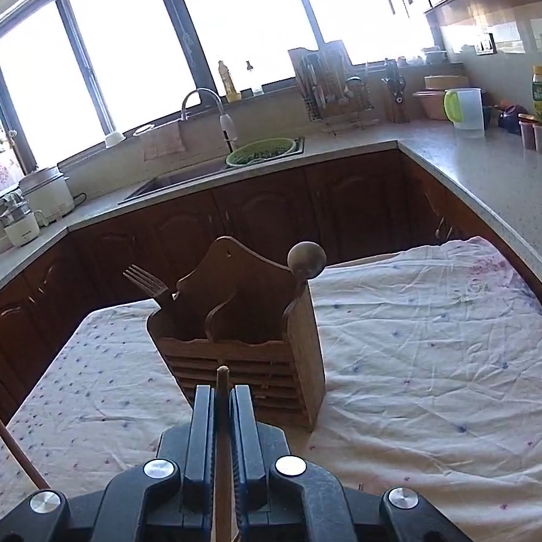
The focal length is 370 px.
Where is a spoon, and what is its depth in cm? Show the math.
Pixel: (304, 261)
Edges: (293, 246), (320, 273)
Size in pixels = √((320 − 293)² + (273 − 246)²) = 38 px
Physical size ≈ 3.5 cm
Depth = focal length × physical size ÷ size in pixels = 370 × 3.5 ÷ 38 = 34.1 cm
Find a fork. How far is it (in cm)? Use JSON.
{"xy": [144, 279], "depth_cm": 37.3}
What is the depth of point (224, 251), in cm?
34.9
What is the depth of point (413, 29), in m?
1.29
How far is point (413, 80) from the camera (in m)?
1.28
